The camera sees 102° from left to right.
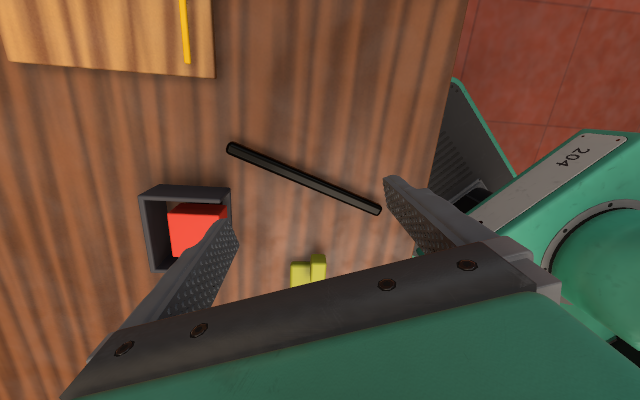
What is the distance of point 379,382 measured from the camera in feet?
0.145

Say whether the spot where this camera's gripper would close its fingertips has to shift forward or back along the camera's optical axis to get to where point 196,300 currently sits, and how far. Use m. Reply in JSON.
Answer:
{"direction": "back", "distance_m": 0.064}

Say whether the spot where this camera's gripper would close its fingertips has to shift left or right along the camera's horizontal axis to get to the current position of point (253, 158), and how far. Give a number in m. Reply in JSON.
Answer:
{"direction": "left", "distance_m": 0.059}

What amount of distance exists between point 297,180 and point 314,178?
0.059 feet

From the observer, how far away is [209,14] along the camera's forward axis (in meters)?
0.223

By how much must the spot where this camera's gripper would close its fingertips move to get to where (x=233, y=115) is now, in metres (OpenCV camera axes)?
(-0.079, -0.094, 0.074)

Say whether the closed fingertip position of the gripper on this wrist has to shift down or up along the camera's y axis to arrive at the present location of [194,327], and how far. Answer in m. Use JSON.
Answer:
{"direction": "down", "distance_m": 0.025}

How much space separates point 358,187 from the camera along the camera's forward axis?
293 mm

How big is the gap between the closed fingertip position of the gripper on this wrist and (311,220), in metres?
0.119

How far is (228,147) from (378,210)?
0.171m

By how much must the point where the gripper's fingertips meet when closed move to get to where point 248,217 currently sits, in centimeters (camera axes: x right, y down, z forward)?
(-7.4, 1.1, 11.2)

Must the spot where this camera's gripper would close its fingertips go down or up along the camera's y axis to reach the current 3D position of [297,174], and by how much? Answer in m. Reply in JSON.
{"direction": "up", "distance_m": 0.036}

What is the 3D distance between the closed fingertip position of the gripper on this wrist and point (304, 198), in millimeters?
109

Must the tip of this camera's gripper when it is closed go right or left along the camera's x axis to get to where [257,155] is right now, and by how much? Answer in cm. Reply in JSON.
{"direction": "left", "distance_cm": 5.5}

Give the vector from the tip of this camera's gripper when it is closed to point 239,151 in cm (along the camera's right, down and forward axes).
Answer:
(-7.2, -5.7, 7.3)

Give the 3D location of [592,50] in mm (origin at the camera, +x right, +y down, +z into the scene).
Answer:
(1056, -579, 1004)

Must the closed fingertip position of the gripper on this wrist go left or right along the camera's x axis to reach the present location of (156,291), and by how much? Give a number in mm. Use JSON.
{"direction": "left", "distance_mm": 63}

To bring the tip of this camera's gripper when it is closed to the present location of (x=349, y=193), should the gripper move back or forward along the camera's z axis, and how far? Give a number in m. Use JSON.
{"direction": "forward", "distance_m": 0.097}

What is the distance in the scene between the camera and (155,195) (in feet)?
0.800
